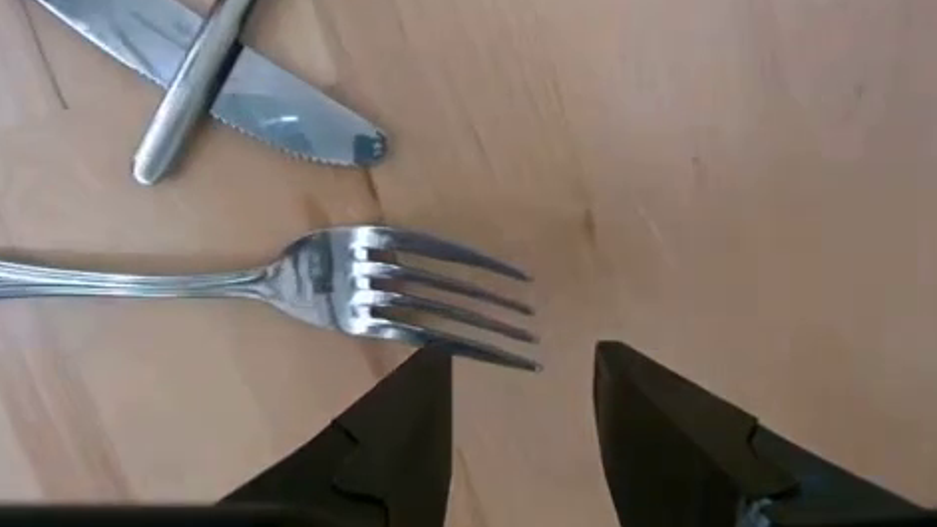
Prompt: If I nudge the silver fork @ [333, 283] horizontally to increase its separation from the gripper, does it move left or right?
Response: Left.

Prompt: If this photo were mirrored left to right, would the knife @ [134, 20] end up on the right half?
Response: Yes.

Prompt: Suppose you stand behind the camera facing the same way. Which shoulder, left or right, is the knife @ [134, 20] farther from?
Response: Right.

